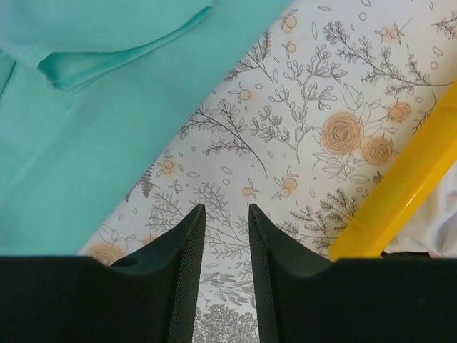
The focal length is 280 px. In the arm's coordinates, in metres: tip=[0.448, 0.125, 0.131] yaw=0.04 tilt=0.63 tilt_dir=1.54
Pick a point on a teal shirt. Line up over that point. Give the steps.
Teal shirt: pixel (86, 128)
Spot straight below the gripper: (221, 165)
Error right in the image ≈ -0.110 m
Error up in the image ≈ 0.036 m
Image right, in the arm's axes = (cos(yaw), sin(yaw)) = (cos(0.04), sin(0.04)) = (0.999, 0.040)
Image up, in the arm's axes = (-sin(yaw), cos(yaw)) = (-0.040, 0.999)
Move = error right × image right + error up × image up = -0.110 × (0.999, 0.040) + 0.036 × (-0.040, 0.999) = (-0.111, 0.032) m
Target = tip + move = (0.448, 0.125) + (-0.111, 0.032) = (0.337, 0.157) m
Distance to move = √((-0.111)² + 0.032²) = 0.116 m
Already lined up (within 0.02 m)? 0.116 ≥ 0.02, so no
